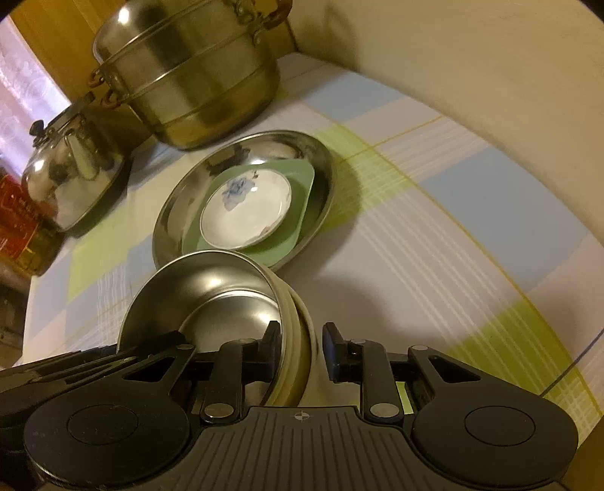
Prompt: Assess: is the small white saucer located at 250,205 too wide for a finger spread of 2in? Return a boolean.
Response: True

Prompt: Which vertical direction in the frame gets the small white saucer located at 250,205 over to the bowl located at 217,297?
Response: down

Prompt: The bowl located at 217,297 stays put while the small white saucer located at 250,205 is moved to it. Is that move closer to the camera or farther from the camera?
Response: closer

